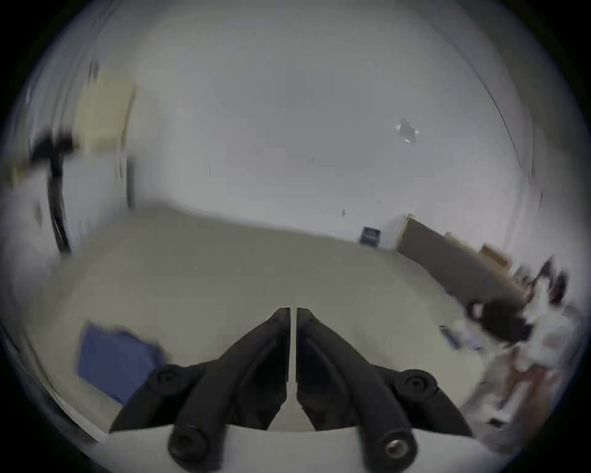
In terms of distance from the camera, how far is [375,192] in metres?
1.20

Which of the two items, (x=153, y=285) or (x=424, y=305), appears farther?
(x=424, y=305)

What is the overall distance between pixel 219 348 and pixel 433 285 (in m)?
1.20

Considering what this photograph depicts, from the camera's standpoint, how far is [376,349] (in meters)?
0.44

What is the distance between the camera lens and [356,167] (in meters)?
1.10

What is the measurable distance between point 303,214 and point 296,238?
21.9 centimetres

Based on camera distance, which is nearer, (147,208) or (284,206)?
(147,208)

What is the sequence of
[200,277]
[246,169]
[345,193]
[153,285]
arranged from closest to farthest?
[153,285]
[200,277]
[246,169]
[345,193]

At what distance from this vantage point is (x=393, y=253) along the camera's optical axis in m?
1.35

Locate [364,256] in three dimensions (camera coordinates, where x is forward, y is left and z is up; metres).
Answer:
(1.104, -0.461, -0.131)

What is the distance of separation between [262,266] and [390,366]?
579 millimetres

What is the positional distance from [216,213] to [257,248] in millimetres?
441

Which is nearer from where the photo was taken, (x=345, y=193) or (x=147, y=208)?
(x=147, y=208)

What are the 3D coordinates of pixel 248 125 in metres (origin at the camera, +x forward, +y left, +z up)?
(0.888, 0.286, 0.675)

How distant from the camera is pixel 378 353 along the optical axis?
0.42 meters

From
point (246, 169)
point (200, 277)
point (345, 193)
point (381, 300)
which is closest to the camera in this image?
point (200, 277)

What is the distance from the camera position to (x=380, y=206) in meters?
1.26

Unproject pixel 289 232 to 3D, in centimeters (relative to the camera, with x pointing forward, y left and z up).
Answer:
(110.3, 3.8, 2.9)

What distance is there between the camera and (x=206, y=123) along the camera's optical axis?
0.83 m

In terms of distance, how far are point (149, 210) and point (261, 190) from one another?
0.69m

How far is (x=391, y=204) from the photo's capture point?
1260 mm

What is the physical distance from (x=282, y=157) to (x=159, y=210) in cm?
79.6

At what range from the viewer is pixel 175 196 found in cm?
99.6
